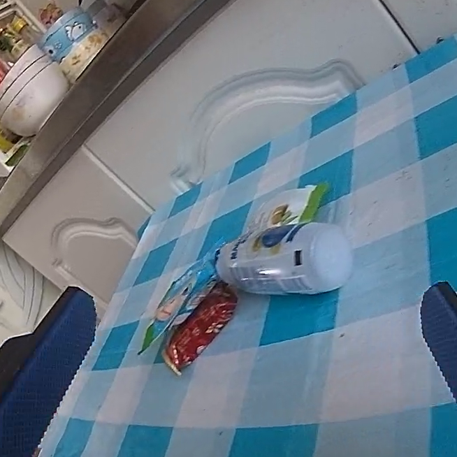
<question>If the camera image were flipped horizontally, on which side of the white bottle seen at x=295, y=257 would the red wrapper seen at x=214, y=310 appear, right or left?
Options: left | right</question>
<answer>right</answer>
<question>Would a coin placed midway between the red wrapper seen at x=214, y=310 and the white bottle seen at x=295, y=257 be on the right of the white bottle seen at x=295, y=257 in the photo?
Options: yes | no</question>
<answer>no</answer>
